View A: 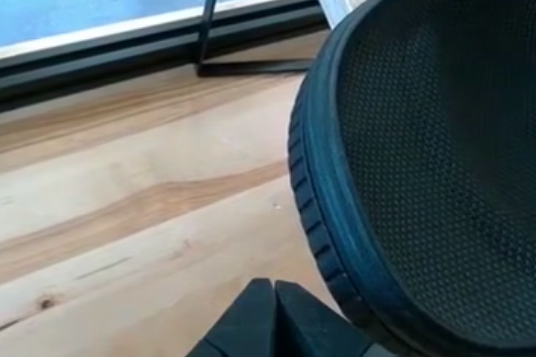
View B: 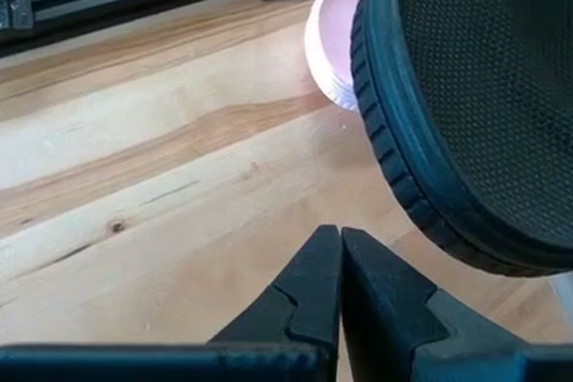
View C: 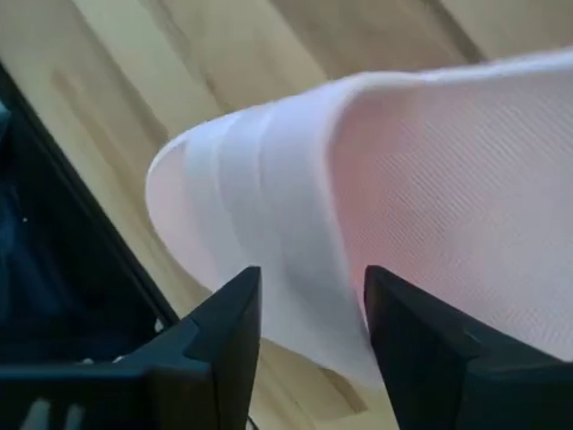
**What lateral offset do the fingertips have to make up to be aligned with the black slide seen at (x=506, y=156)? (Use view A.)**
Right by 50 mm

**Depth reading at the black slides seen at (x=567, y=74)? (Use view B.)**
106 mm

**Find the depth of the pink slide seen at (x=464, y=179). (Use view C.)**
125 mm

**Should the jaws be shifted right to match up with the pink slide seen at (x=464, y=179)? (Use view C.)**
Yes

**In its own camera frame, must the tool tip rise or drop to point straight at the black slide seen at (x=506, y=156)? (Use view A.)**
Up

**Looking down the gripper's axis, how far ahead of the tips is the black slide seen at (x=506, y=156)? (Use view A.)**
10 mm

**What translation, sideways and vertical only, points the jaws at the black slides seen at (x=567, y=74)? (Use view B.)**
Right by 48 mm / up by 39 mm

